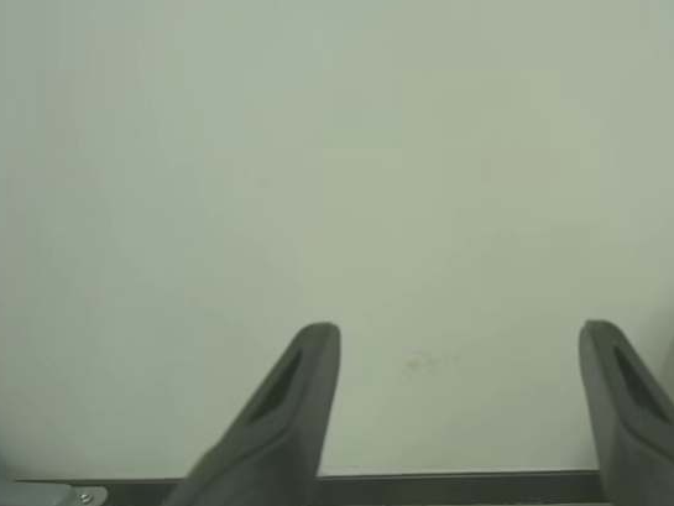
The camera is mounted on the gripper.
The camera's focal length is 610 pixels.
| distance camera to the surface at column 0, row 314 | 0.76 metres |
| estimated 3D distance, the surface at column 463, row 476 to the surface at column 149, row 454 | 0.40 metres |
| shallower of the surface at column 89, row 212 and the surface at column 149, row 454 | the surface at column 89, row 212 |
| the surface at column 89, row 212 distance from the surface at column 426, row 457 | 0.43 metres |
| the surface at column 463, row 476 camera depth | 0.67 metres |
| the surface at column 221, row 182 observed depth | 0.59 metres |
